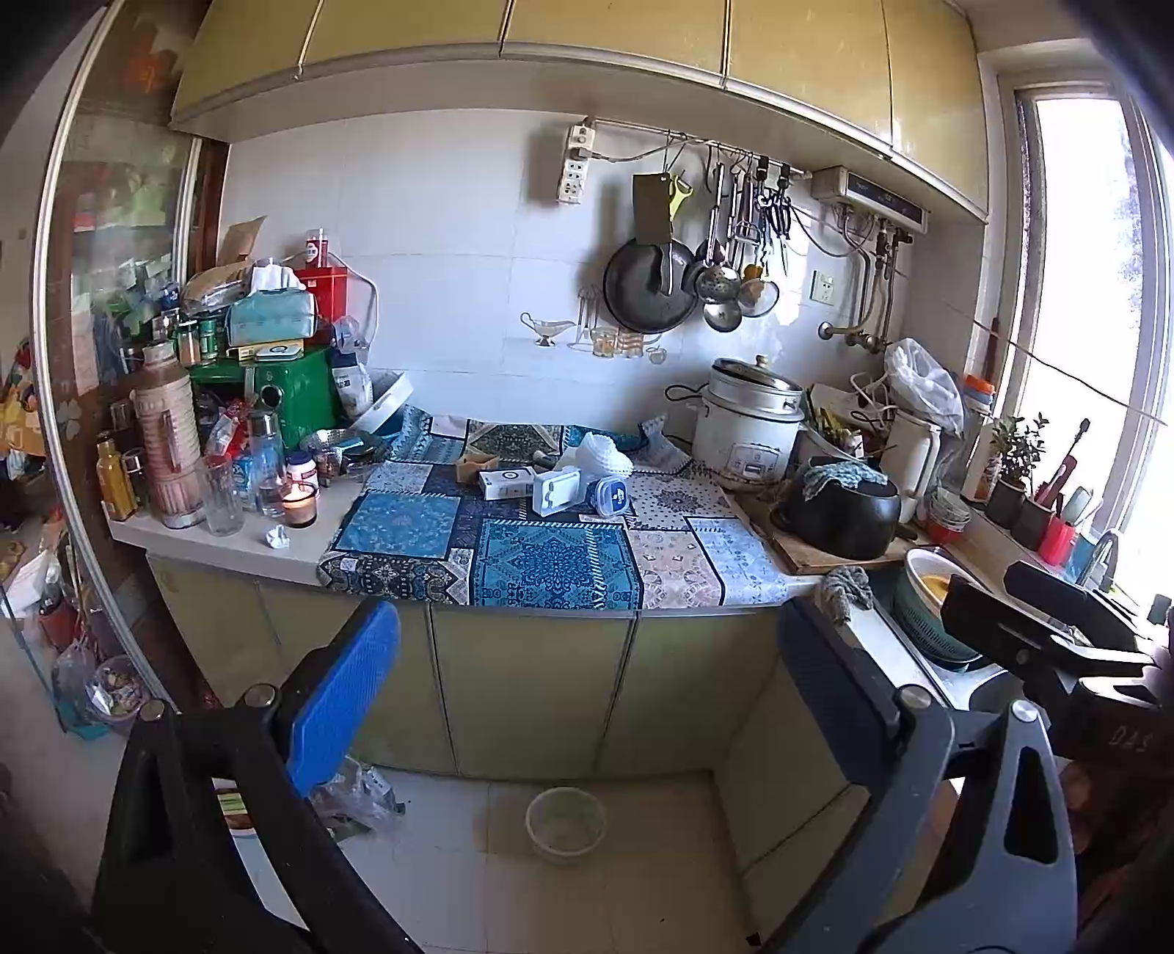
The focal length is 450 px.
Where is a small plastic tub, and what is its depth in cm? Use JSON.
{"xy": [613, 496], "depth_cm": 84.0}
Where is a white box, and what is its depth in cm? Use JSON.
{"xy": [507, 483], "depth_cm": 86.2}
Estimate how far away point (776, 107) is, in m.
0.591
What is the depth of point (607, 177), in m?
0.897
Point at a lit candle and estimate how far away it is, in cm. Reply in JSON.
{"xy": [299, 503], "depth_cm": 65.6}
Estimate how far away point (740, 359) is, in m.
1.124
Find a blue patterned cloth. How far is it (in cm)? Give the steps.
Pixel: (551, 558)
Endpoints: (472, 563), (636, 568)
Span in pixels = sqrt((636 - 472)^2 + (568 - 563)^2) = 164 px
Real span ≈ 25.9 cm
Distance from the camera = focal length * real span / span in pixels = 450 * 25.9 / 164 = 71.1 cm
